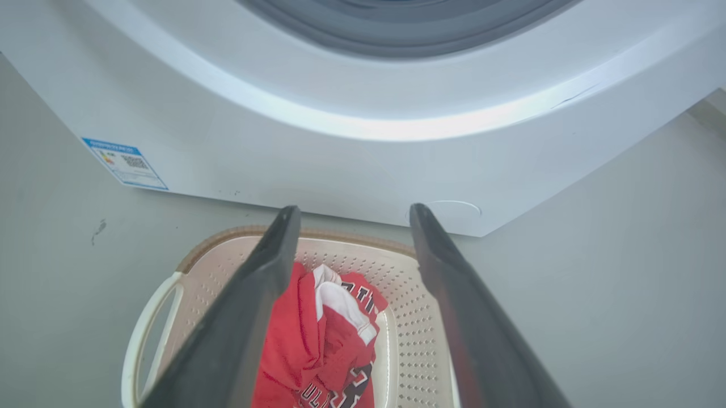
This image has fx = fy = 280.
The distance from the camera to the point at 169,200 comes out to 45.0 centimetres.
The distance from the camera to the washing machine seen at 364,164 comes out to 33.2 centimetres.
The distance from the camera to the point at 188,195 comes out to 45.8 centimetres.
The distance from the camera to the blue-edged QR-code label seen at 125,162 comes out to 36.5 centimetres.
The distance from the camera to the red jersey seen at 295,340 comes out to 28.0 centimetres.
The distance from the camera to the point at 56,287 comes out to 36.7 centimetres.
